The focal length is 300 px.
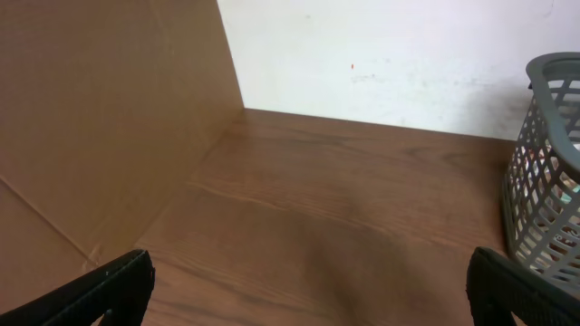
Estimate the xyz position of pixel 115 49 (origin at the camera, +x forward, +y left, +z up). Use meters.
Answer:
(0.518, 0.314, 0.202)

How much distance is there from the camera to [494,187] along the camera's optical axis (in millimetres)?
621

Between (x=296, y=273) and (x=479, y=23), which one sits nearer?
(x=296, y=273)

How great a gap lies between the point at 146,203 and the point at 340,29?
1.948 ft

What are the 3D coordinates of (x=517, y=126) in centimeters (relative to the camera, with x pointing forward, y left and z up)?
(68.9, -53.1, 8.7)

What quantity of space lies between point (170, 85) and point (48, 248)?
38.1 cm

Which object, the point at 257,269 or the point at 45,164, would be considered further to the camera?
the point at 257,269

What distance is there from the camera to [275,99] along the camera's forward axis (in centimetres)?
90.1

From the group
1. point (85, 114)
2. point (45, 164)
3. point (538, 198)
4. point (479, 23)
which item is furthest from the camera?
point (479, 23)

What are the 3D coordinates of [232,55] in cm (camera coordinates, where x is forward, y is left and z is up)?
(85.0, 17.3, 31.1)

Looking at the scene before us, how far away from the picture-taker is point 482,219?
570 mm

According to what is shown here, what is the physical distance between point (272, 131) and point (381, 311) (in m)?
0.545

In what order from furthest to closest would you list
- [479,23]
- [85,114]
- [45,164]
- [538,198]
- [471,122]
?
[471,122] > [479,23] > [85,114] > [45,164] > [538,198]

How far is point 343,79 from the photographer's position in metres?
0.772

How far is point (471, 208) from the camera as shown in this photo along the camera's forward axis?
23.29 inches

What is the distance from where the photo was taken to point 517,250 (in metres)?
0.461

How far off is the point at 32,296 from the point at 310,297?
44.5 centimetres

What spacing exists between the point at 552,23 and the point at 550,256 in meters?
0.427

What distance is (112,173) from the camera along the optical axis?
55.4 centimetres

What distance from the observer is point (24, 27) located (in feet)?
1.295

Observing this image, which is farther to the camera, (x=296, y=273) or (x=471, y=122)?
(x=471, y=122)

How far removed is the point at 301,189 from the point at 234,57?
44.7cm

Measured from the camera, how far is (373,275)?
0.518 meters
